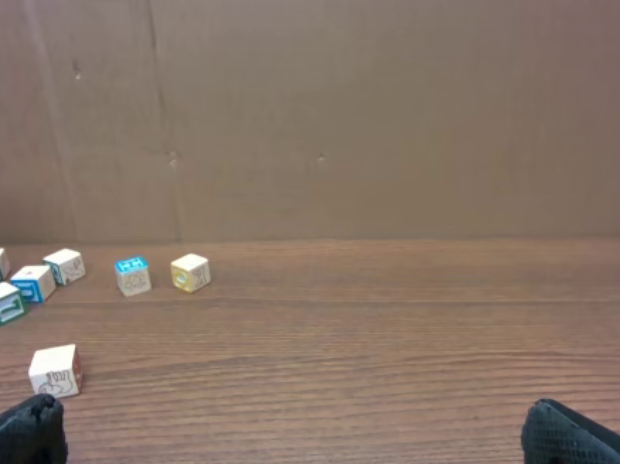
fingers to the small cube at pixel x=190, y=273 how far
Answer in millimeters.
425 mm
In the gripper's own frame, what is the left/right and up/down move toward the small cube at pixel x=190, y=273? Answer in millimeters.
left 127 mm / down 158 mm
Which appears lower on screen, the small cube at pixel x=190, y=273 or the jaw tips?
the jaw tips
